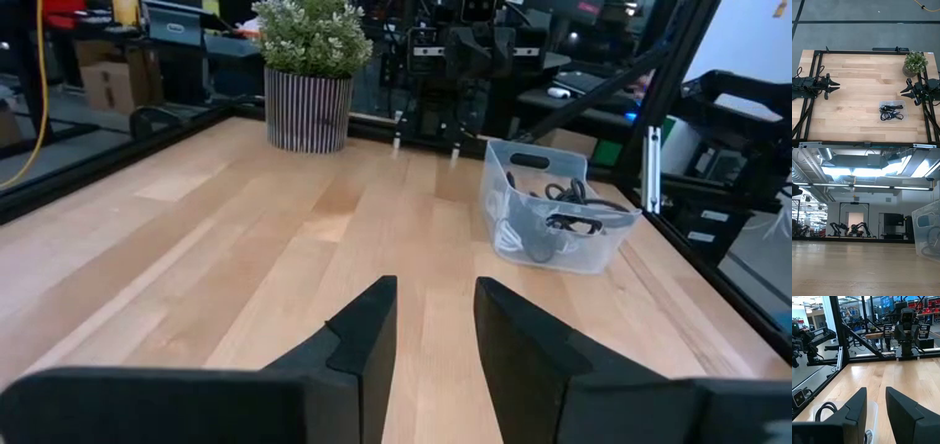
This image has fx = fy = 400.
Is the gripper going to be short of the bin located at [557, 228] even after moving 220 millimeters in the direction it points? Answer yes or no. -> yes
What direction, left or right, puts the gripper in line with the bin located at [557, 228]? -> right
